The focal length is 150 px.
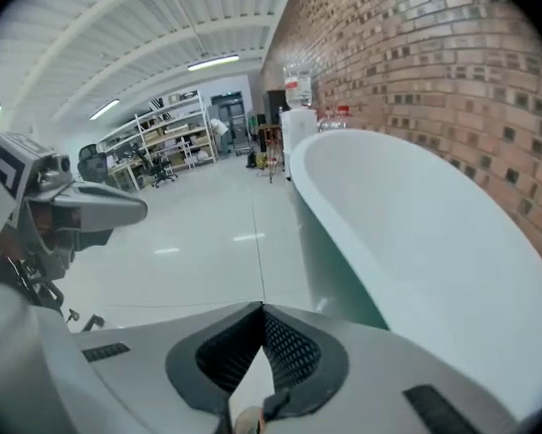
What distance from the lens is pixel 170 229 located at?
1.329 metres

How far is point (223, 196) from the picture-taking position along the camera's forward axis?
185.0cm

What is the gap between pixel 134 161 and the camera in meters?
3.124

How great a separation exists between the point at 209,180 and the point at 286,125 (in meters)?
1.685

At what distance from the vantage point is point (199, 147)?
393.1 cm

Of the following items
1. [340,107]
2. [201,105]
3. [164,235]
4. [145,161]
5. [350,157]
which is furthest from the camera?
[201,105]

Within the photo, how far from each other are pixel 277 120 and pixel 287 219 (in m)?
1.600

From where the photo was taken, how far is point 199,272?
33.94 inches

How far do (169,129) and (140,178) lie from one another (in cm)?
161.9

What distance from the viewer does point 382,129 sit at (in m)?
0.732

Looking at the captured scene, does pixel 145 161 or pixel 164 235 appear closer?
pixel 164 235

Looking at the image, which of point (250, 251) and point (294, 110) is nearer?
point (250, 251)

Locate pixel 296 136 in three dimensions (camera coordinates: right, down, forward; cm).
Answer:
(24.9, -78.7, 139.5)

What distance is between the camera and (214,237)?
1.163 metres

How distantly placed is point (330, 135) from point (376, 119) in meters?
0.609

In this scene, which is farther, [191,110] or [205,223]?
[191,110]

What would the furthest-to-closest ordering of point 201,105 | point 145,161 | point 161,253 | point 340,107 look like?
point 201,105
point 145,161
point 161,253
point 340,107

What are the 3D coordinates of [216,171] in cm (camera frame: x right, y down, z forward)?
(-114.5, -97.3, 306.6)

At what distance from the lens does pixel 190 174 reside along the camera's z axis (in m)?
3.246

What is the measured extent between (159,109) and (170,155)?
1411 millimetres

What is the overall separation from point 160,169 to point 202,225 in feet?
9.014

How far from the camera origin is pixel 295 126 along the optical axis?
52.93 inches

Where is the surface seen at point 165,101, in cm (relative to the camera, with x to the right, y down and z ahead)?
(-286.0, -326.8, 310.3)
